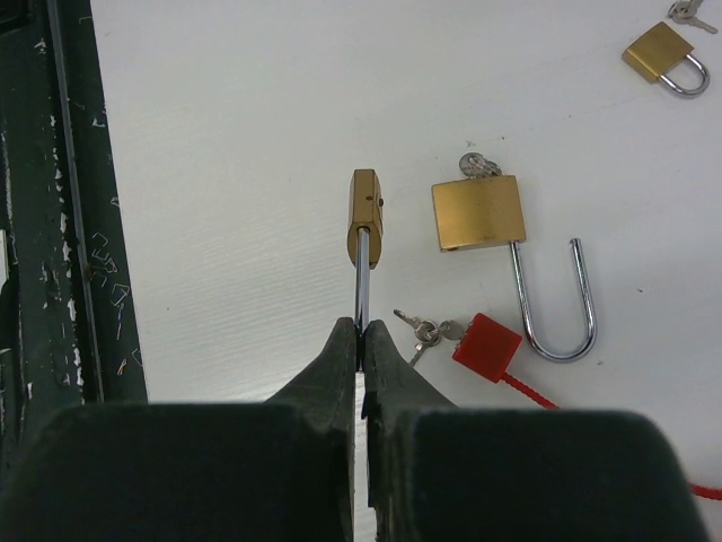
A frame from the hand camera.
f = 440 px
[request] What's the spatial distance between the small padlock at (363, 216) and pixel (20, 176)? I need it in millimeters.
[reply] approximately 342 mm
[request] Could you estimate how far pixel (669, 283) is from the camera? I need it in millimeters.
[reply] approximately 285 mm
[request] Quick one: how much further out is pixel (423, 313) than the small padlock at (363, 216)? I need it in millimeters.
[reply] approximately 143 mm
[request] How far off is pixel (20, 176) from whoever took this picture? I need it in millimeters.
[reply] approximately 348 mm
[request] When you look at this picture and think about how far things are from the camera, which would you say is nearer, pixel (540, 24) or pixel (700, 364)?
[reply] pixel (700, 364)
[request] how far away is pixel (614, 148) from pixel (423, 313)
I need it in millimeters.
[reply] approximately 180 mm
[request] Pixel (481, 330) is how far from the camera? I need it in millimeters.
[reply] approximately 271 mm
